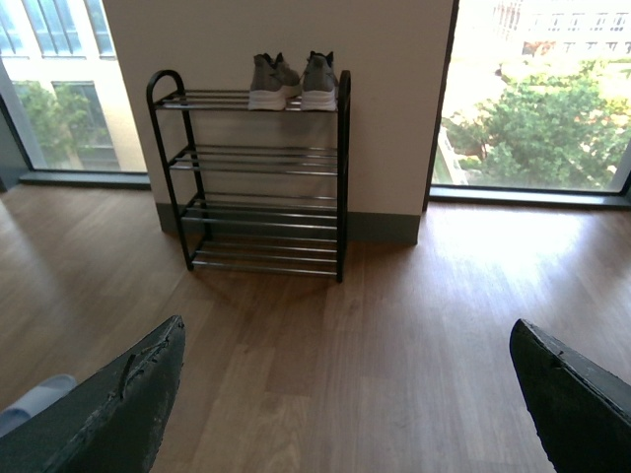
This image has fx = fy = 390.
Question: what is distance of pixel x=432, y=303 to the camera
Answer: Roughly 110.3 centimeters

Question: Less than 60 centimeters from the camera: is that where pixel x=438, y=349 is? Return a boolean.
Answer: False

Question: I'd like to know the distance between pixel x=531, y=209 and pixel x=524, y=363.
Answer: Roughly 167.9 centimeters

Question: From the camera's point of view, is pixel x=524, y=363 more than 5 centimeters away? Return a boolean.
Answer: True

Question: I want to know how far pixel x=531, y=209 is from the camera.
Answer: Roughly 155.5 centimeters

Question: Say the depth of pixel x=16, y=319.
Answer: Roughly 105.5 centimeters

